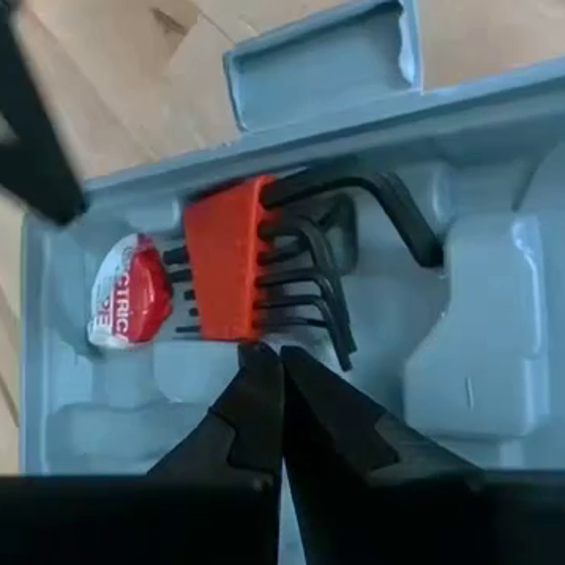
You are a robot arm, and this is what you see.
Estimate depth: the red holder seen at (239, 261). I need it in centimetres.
That's 11.2 centimetres.
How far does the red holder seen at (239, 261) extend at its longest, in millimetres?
Somewhere around 34 millimetres.
